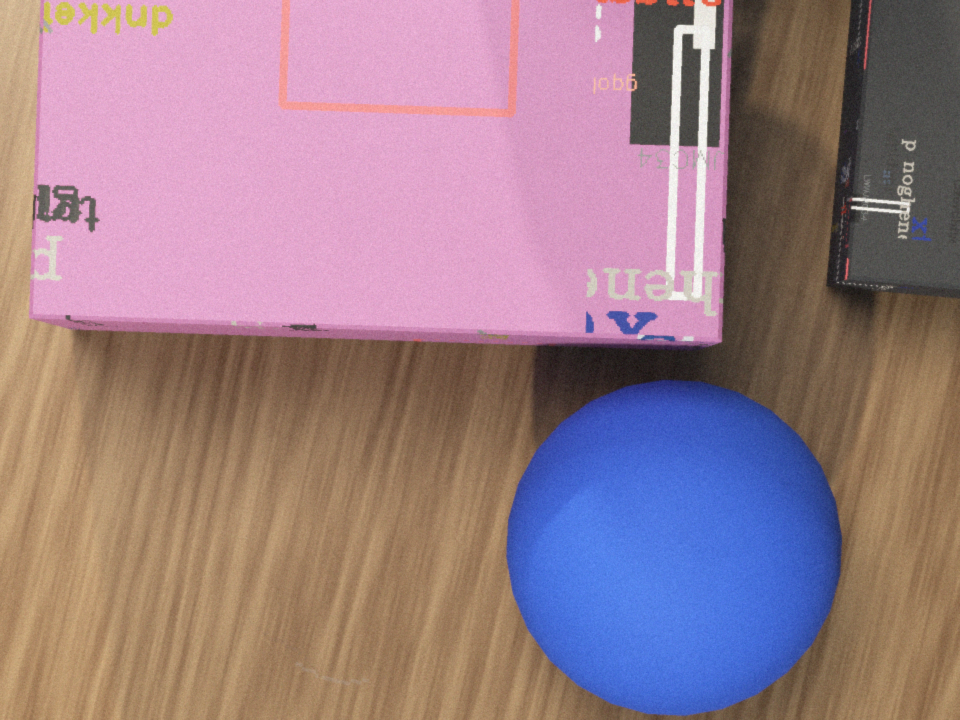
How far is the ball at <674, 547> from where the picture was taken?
Around 27.5 in

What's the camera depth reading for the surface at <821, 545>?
Around 28.1 in

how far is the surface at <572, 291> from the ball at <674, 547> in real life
Around 2.1 in

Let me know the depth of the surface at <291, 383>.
Around 30.1 in

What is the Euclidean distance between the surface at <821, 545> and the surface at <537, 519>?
Around 2.2 in

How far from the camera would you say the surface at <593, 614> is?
Around 27.8 in

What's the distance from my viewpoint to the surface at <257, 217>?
Around 27.1 in

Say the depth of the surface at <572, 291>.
Around 27.1 in

